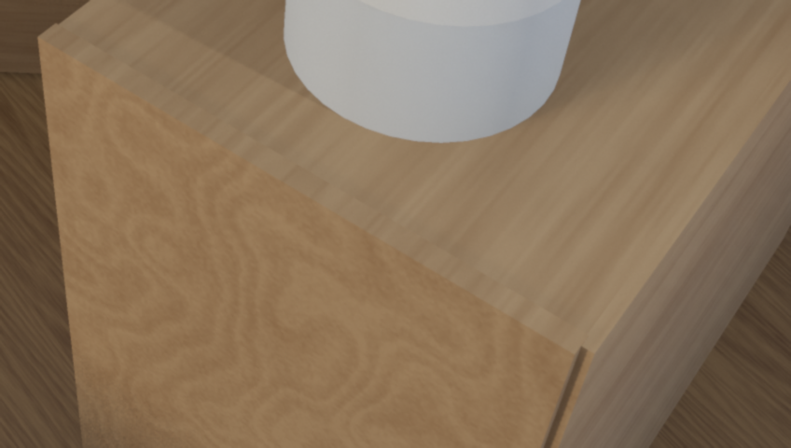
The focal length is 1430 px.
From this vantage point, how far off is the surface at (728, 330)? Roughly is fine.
73 cm
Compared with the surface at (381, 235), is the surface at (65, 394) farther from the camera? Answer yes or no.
Yes
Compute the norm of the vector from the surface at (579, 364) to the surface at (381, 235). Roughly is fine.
6 cm
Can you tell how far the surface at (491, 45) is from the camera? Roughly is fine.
34 cm
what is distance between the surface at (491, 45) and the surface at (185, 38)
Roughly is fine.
9 cm
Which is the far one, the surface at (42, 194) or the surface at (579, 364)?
The surface at (42, 194)
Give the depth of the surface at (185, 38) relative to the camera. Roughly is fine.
38 cm
